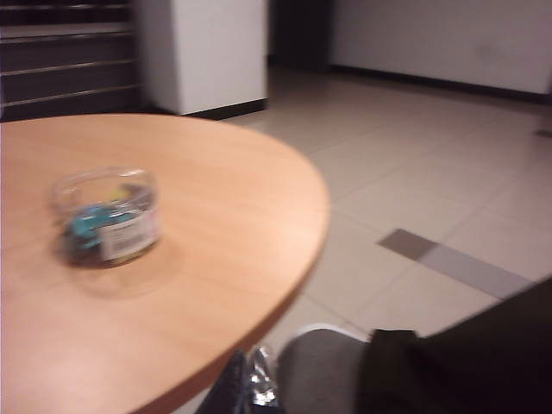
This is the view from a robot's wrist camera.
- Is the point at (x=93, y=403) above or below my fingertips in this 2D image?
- Below
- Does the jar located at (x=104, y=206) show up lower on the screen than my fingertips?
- No
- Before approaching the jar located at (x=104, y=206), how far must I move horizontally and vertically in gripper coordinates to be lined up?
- Left 6.7 inches, down 4.8 inches
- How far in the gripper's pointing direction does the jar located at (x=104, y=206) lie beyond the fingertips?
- Approximately 10.4 inches
